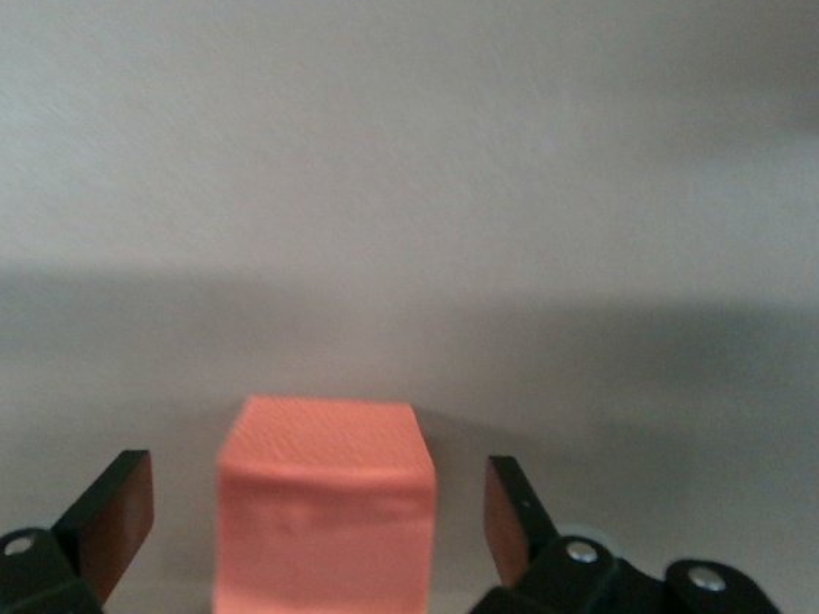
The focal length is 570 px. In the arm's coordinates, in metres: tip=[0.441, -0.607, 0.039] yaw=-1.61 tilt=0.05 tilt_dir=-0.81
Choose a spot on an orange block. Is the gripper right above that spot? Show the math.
Orange block: pixel (323, 506)
Going straight down, the gripper lands at: (320, 483)
Offset right in the picture: about 0.002 m
Offset up in the picture: about -0.001 m
Picture right, in the arm's axes = (cos(yaw), sin(yaw)) = (cos(-1.61), sin(-1.61)) = (-0.039, -0.999)
Picture up, in the arm's axes = (-sin(yaw), cos(yaw)) = (0.999, -0.039)
Move = offset right * picture right + offset up * picture up = 0.002 * (-0.039, -0.999) + (-0.001) * (0.999, -0.039) = (-0.001, -0.002) m
Goal = tip + move = (0.441, -0.607) + (-0.001, -0.002) = (0.440, -0.609) m
Distance to move = sqrt((-0.001)^2 + (-0.002)^2) = 0.002 m
Lined up (within 0.02 m)? 0.002 < 0.02, so yes
